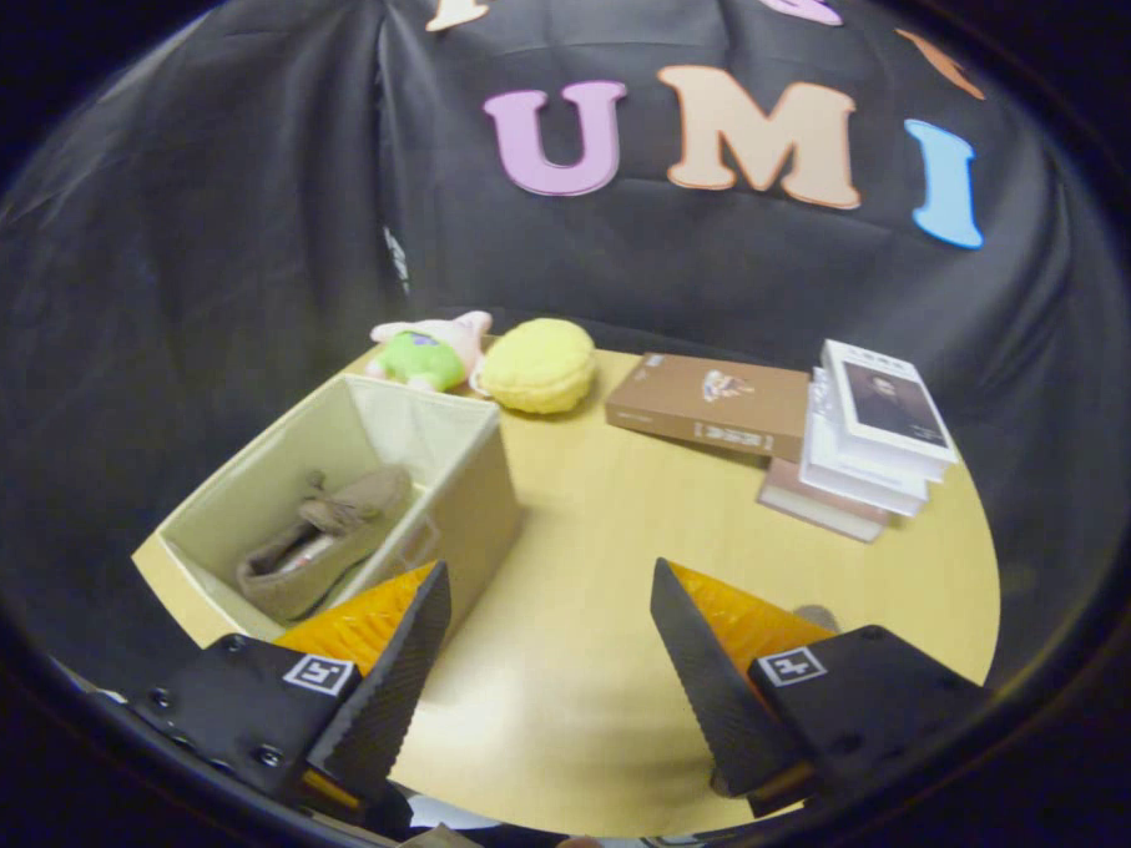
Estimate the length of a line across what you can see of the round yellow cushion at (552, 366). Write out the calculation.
Real span ≈ 15.8 cm
Edges: (486, 354), (594, 375)
Span in the image = √((594 - 486)² + (375 - 354)²) = 110 px
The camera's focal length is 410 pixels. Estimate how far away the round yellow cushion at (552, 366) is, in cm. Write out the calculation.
Depth = focal length × real span / span in the image = 410 × 15.8 / 110 = 58.9 cm
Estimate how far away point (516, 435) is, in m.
0.568
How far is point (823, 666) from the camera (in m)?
0.058
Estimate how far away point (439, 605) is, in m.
0.126
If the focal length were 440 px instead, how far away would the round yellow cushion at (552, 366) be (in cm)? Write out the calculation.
Depth = focal length × real span / span in the image = 440 × 15.8 / 110 = 63.2 cm
